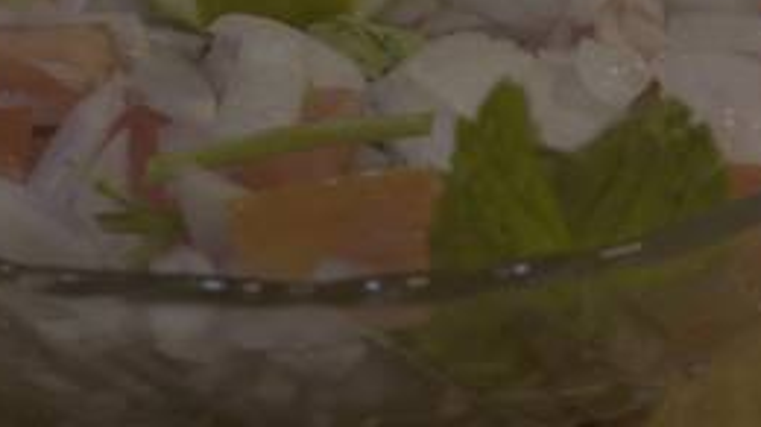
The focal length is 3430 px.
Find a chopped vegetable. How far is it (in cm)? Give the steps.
Location: (291, 141)
Endpoints: (150, 165), (431, 118)
Size in the image = sqrt((431 - 150)^2 + (165 - 118)^2) = 285 px
Actual size ≈ 3.5 cm
Depth = focal length * actual size / size in the image = 3430 * 3.5 / 285 = 42.1 cm
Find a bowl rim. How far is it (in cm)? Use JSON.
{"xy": [364, 285], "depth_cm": 39.8}
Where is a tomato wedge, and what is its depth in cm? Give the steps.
Location: (338, 223)
Endpoints: (232, 238), (434, 209)
Size in the image = sqrt((434 - 232)^2 + (238 - 209)^2) = 204 px
Actual size ≈ 2.5 cm
Depth = focal length * actual size / size in the image = 3430 * 2.5 / 204 = 42.0 cm
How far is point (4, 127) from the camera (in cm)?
44.2
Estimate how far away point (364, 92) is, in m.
0.445
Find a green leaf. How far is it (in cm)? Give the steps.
Location: (557, 220)
Endpoints: (431, 361), (683, 106)
Size in the image = sqrt((683 - 431)^2 + (361 - 106)^2) = 359 px
Actual size ≈ 4.2 cm
Depth = focal length * actual size / size in the image = 3430 * 4.2 / 359 = 40.1 cm
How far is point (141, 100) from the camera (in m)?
0.447
